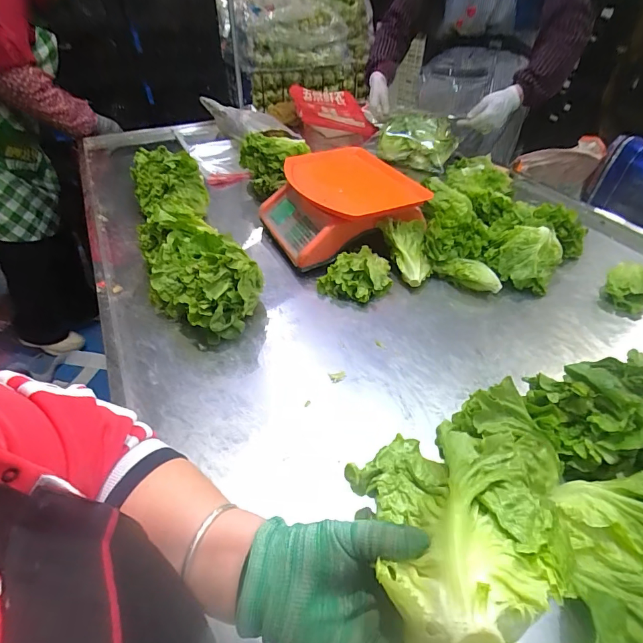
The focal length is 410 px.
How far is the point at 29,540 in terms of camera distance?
0.181 meters

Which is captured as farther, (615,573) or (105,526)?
(615,573)

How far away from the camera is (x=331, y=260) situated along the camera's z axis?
796 mm

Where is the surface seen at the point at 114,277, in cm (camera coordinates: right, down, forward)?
(-40.2, -8.5, 79.5)

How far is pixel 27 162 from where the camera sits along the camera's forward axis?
1.362 meters

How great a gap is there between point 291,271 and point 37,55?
3.562 ft

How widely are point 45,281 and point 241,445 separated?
1658 mm

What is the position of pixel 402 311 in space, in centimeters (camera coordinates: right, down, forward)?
(14.3, -1.8, 72.0)

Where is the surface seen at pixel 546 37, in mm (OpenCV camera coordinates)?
(628, -795, 1142)

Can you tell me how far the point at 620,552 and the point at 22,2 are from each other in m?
1.776

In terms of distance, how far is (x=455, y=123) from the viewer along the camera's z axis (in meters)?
1.194

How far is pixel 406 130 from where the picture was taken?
1.245m

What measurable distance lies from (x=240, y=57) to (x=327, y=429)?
2.095m

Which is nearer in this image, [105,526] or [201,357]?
[105,526]

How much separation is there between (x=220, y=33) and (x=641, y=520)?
8.242ft

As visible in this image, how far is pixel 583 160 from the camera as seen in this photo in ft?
5.181

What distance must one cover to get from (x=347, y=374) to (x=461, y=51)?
48.86 inches

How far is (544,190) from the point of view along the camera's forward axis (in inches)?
43.68

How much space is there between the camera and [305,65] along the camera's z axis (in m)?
2.050

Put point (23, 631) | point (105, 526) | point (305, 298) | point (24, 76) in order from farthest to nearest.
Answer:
point (24, 76), point (305, 298), point (105, 526), point (23, 631)

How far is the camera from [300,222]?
860 mm

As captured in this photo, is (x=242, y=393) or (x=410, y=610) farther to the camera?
(x=242, y=393)

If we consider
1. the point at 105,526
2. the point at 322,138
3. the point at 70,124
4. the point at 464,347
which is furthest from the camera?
the point at 322,138
